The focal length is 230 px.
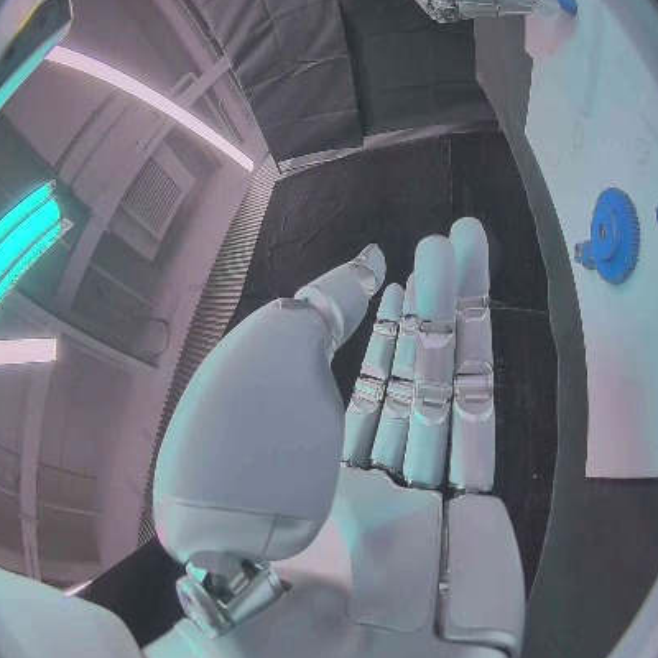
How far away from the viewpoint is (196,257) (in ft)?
5.95

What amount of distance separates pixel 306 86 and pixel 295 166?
650 mm

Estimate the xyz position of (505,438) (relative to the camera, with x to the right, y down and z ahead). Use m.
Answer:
(0.544, 0.264, 0.536)

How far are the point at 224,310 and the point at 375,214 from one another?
3.463 ft

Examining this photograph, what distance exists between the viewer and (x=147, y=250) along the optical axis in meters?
1.70

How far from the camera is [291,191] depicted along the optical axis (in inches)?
55.56

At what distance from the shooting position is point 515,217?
71.7cm

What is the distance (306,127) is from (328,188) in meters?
0.31

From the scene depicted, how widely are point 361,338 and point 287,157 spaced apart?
41.69 inches

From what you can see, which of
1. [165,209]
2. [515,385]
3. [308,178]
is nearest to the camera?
[515,385]

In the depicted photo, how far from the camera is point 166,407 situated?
1.40 m

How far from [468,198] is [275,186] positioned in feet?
4.24

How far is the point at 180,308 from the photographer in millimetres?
1697

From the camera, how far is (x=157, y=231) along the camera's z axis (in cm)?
177.0

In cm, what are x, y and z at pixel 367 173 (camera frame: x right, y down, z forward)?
(21.5, -69.1, 113.7)

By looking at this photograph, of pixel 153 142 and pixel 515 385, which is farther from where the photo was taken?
pixel 153 142

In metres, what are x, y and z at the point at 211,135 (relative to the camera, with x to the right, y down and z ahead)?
(-0.902, -1.209, 1.373)

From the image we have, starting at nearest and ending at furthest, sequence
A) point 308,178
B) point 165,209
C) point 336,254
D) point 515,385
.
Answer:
point 515,385, point 336,254, point 308,178, point 165,209

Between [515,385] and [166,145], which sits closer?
[515,385]

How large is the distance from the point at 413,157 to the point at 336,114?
1.454 feet

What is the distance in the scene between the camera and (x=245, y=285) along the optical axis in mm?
1340

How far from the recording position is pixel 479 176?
0.83m

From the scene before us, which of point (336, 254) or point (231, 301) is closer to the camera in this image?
point (336, 254)
